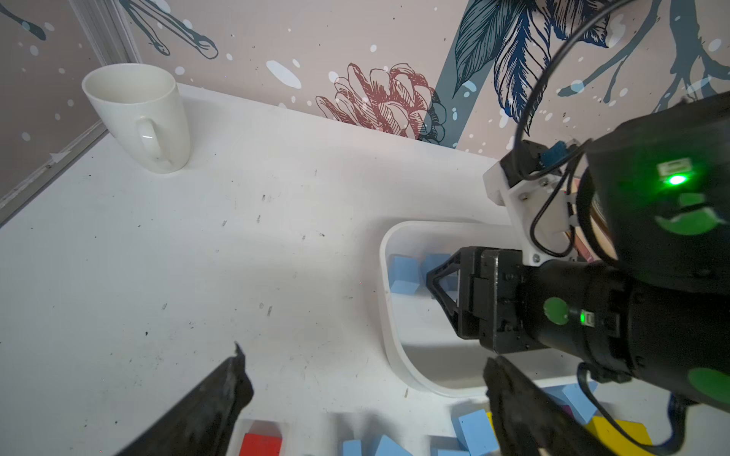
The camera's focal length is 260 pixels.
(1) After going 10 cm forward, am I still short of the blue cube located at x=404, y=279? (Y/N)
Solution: Y.
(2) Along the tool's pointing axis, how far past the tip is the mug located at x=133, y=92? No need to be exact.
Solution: Around 28 cm.
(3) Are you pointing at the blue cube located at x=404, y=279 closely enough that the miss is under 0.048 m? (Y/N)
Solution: N.
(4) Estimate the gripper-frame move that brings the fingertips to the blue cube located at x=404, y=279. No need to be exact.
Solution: Right 5 cm, down 10 cm and forward 17 cm.
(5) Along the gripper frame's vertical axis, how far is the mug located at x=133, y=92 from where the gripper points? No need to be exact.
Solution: Up 8 cm.
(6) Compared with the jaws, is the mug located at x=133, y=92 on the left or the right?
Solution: Left.
